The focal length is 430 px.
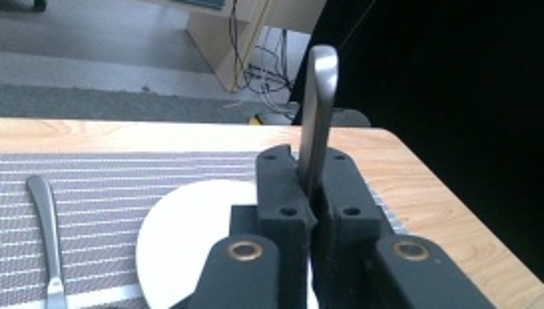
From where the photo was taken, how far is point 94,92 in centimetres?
147.5

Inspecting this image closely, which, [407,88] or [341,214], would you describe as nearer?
[341,214]

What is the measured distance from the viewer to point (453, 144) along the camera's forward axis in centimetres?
145.0

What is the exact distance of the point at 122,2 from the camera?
6.964ft

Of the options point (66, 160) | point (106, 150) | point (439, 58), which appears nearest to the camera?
point (66, 160)

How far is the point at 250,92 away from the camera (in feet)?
6.33

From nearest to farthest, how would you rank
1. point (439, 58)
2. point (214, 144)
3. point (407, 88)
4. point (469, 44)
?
1. point (214, 144)
2. point (469, 44)
3. point (439, 58)
4. point (407, 88)

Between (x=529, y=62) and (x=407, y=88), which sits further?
(x=407, y=88)

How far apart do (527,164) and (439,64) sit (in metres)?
0.45

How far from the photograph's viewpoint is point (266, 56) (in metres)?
2.11

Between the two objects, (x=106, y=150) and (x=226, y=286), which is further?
(x=106, y=150)

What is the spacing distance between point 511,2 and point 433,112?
0.40m

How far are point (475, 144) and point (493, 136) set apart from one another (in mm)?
63

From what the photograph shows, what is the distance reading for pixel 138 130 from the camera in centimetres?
46.1

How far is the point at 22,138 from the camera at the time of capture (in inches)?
15.14

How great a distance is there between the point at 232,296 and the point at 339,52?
1.56 metres

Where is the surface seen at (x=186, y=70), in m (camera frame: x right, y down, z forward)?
(-0.375, -0.365, 1.869)

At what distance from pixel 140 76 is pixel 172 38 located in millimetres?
452

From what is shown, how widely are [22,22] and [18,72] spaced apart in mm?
362

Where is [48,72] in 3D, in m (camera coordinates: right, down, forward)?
(-0.774, -0.283, 1.459)

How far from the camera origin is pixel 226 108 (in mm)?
1748

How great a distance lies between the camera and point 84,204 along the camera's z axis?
0.36 m

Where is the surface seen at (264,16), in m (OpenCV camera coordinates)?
(-0.034, -0.541, 1.698)
